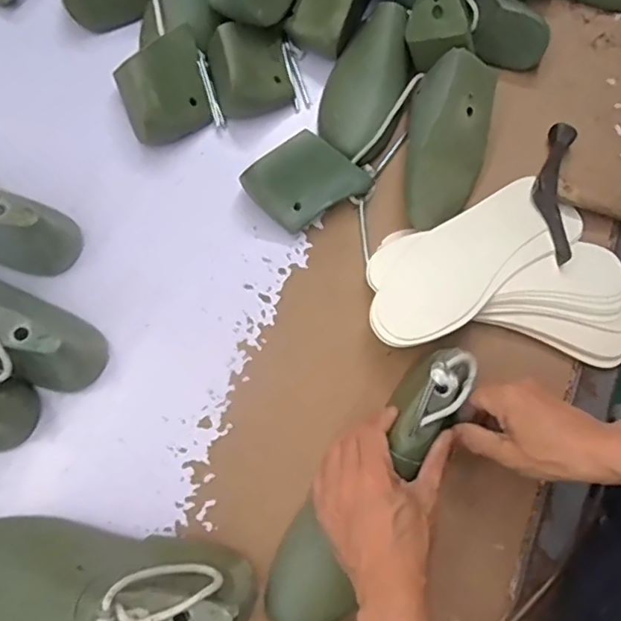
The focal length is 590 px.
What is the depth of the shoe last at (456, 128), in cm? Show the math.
Opposite edges: (460, 48), (433, 228)
Real size ≈ 18.2 cm
Size in the image = sqrt((460 - 433)^2 + (228 - 48)^2) = 182 px
Distance from the camera = focal length * real size / size in the image = 590 * 18.2 / 182 = 59.0 cm
